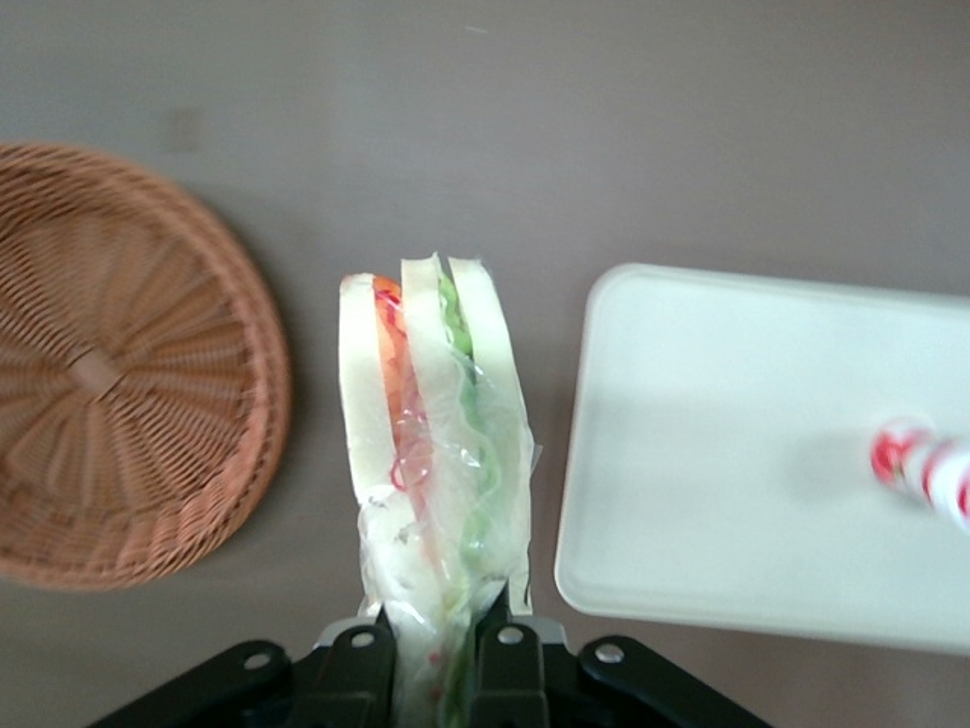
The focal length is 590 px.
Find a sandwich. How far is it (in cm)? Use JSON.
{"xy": [434, 440], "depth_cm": 13.9}
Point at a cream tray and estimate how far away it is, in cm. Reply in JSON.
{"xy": [729, 455], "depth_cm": 44.1}
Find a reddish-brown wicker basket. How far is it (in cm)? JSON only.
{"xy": [106, 366], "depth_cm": 41.8}
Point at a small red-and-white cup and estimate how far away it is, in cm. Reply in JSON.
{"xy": [925, 467], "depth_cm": 38.5}
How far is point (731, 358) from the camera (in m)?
0.430
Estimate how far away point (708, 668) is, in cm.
47.0
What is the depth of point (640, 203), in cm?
41.7
